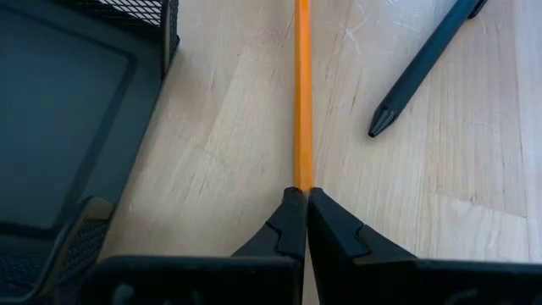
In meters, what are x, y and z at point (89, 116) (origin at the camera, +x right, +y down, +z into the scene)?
(-0.078, -0.016, 0.115)

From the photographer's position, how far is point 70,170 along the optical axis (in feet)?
0.356

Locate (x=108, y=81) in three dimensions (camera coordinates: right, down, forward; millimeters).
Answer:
(-72, -32, 119)

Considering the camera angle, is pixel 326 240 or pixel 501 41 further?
pixel 501 41

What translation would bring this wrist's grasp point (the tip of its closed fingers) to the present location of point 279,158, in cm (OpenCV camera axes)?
(-0.7, -1.7, 1.0)

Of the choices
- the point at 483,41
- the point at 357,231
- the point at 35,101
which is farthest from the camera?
the point at 483,41

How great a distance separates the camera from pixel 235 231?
4.25 inches

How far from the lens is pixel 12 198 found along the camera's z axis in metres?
0.103

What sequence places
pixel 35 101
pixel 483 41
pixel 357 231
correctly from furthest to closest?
pixel 483 41 > pixel 35 101 > pixel 357 231

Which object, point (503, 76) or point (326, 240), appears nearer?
point (326, 240)

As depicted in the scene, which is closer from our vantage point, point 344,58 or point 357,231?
point 357,231

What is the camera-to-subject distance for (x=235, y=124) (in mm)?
120

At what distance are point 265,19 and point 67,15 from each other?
0.090m

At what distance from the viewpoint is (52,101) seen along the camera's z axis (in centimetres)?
11.4

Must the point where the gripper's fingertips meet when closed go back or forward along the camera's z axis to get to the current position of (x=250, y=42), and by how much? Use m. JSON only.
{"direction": "forward", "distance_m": 0.023}

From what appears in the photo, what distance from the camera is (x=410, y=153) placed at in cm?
11.8

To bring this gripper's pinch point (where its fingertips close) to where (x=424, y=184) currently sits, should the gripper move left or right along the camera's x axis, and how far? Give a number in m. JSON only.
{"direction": "right", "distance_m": 0.054}

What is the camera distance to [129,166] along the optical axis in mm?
112

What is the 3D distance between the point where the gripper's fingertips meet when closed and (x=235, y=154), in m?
0.033

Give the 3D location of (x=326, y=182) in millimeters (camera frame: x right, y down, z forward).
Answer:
(22, 11, 113)

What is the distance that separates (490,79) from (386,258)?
0.411ft

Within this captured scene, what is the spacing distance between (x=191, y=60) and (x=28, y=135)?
0.073m

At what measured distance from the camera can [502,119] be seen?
127 millimetres

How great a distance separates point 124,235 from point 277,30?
0.115 metres

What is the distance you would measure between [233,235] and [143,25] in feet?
0.323

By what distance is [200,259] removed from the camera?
0.035 meters
